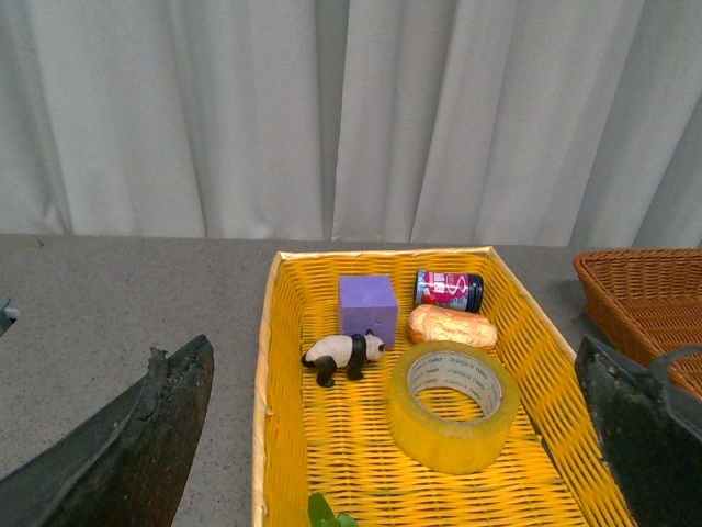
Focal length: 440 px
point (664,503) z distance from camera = 2.9 inches
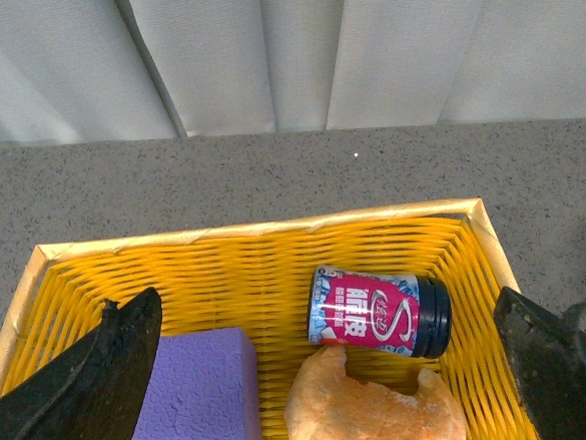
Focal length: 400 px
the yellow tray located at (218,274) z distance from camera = 10.2 inches
